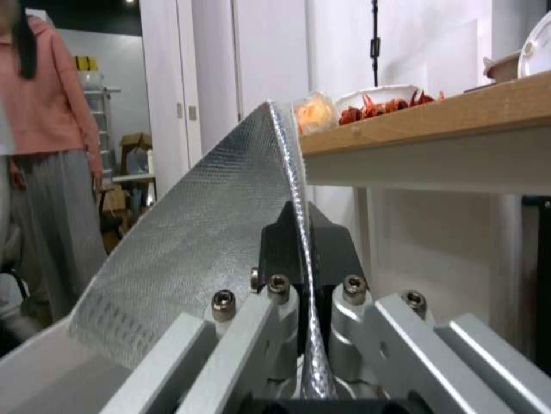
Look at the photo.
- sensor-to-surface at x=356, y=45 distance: 1.22 m
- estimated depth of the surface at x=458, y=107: 0.21 m
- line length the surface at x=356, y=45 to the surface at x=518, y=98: 1.17 m
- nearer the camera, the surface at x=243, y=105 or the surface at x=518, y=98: The surface at x=518, y=98
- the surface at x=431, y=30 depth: 0.90 m
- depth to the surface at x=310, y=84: 1.51 m
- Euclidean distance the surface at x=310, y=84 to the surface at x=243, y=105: 0.43 m
